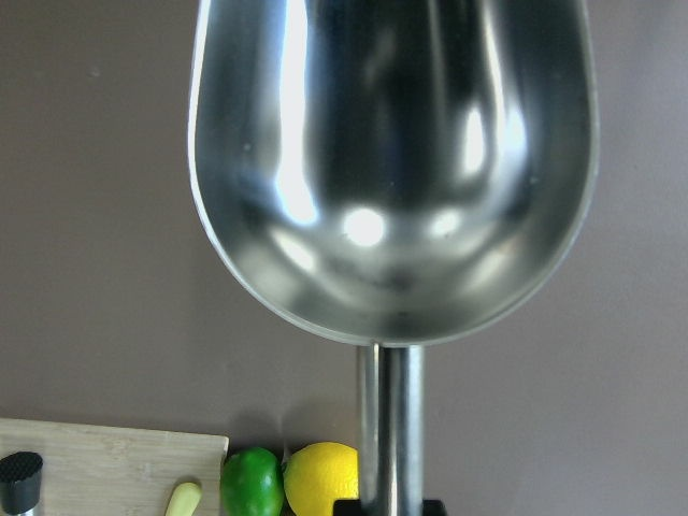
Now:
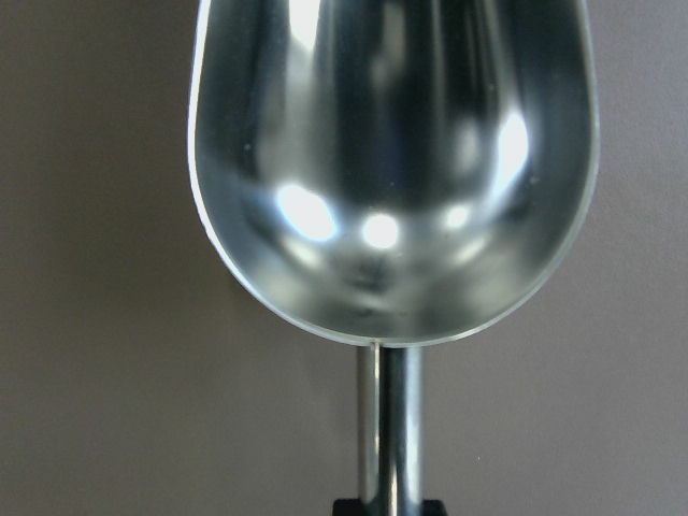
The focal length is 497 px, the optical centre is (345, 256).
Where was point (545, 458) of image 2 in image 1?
[464, 349]
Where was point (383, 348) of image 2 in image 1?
moved
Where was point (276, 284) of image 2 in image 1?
moved
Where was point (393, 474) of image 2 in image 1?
moved
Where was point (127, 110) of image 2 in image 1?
hidden
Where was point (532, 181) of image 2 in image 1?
moved
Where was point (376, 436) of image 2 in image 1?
moved
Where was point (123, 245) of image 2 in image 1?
hidden
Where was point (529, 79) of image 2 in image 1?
moved
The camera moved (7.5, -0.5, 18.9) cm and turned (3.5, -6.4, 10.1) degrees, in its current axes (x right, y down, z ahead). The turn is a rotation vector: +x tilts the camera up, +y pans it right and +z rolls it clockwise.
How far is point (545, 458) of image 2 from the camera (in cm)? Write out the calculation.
Match in image 1: (464, 349)
Lens distortion: small
With the camera's turn undone = (464, 349) rotated by (-3.5, 6.4, -10.1) degrees = (544, 356)
Disparity in y = 356 - 458 = -102 px
Pixels from centre = 356 - 256 = 100 px
Depth = (focal length * move down - pixels from centre * move ahead) / disparity = (497 * (-0.5) - 100 * 18.9) / (-102) = (-248.5 - 1890) / (-102) = -2138.5 / (-102) = 21.0 cm
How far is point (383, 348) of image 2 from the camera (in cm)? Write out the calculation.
Match in image 1: it moved, so can't triangulate
Depth by eye ≈ 11.6 cm
